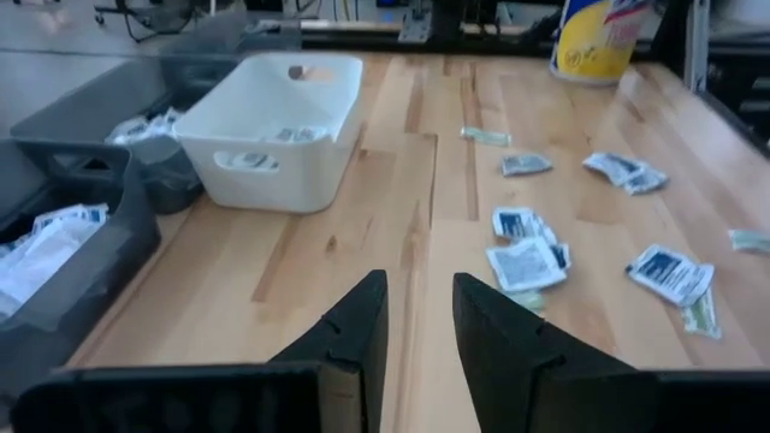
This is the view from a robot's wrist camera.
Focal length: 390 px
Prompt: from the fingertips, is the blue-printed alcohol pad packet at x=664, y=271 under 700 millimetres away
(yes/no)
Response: yes

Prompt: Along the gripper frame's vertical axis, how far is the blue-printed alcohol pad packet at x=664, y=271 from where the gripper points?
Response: down by 93 millimetres

